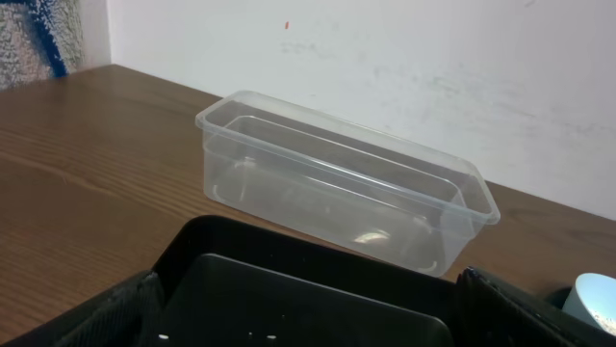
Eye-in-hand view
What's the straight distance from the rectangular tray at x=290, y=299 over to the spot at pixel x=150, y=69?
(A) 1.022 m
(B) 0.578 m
B
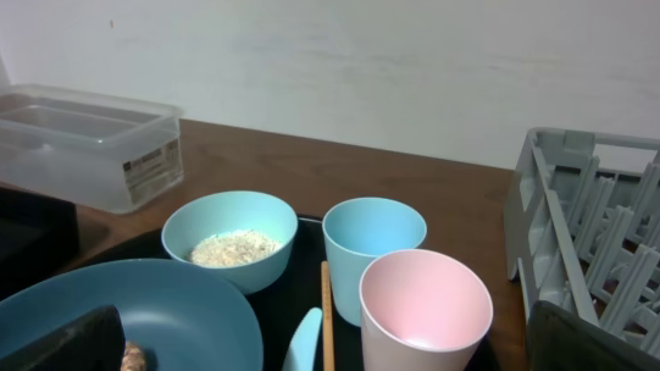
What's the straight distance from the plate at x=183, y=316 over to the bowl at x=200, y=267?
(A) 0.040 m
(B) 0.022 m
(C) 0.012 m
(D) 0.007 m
A
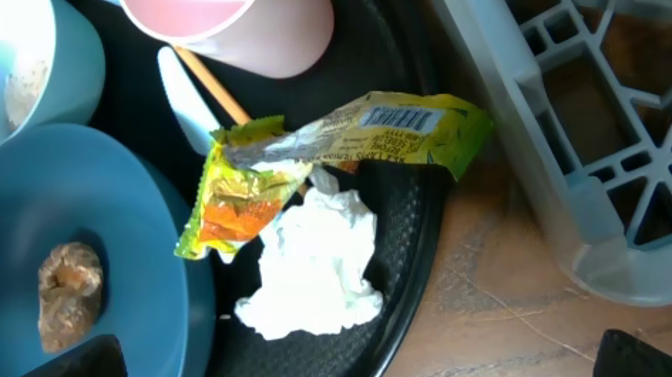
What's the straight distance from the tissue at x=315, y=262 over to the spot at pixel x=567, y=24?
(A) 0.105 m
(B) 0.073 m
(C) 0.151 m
C
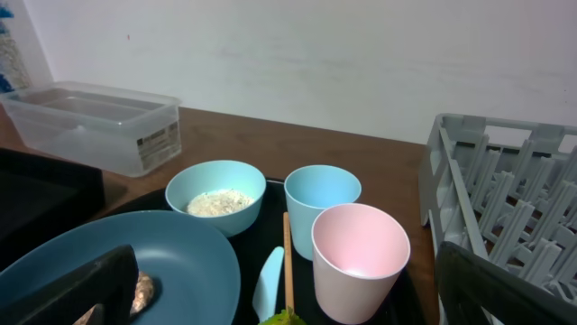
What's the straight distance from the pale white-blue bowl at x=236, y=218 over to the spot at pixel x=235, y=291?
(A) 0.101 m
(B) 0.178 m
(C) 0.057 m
A
